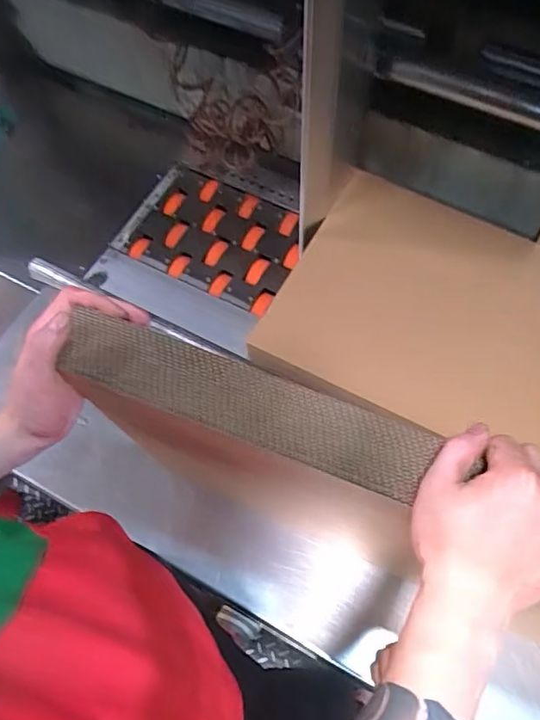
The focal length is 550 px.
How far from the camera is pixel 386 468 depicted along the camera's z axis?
0.391 m

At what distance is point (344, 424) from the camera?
409 mm

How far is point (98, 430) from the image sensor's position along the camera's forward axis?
33.96 inches

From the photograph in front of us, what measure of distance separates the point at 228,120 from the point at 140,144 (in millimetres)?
361

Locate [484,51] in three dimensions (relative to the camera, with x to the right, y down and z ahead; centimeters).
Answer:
(30.8, -43.4, 83.6)

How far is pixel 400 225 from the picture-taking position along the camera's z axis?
3.378 ft

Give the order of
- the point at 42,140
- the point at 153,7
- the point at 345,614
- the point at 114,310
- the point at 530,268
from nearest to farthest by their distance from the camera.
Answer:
the point at 114,310 → the point at 345,614 → the point at 530,268 → the point at 153,7 → the point at 42,140

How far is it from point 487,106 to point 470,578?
32.08 inches

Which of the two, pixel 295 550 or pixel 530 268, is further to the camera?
pixel 530 268

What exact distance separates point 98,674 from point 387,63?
3.088 ft

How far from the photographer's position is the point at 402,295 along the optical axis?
1.075 meters

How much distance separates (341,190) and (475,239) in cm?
25.5

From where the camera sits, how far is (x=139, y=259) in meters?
1.183

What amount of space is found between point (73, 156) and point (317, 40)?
2.828ft

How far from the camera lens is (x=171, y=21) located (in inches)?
43.13

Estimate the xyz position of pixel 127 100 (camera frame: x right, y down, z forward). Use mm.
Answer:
(-335, -602, 1388)

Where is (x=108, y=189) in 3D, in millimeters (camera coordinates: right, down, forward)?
(-420, -434, 1511)

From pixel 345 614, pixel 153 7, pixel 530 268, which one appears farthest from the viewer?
pixel 153 7

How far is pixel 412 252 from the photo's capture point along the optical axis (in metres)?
1.033

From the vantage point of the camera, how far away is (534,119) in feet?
2.916

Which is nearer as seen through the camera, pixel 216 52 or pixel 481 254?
pixel 481 254

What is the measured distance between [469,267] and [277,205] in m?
0.449
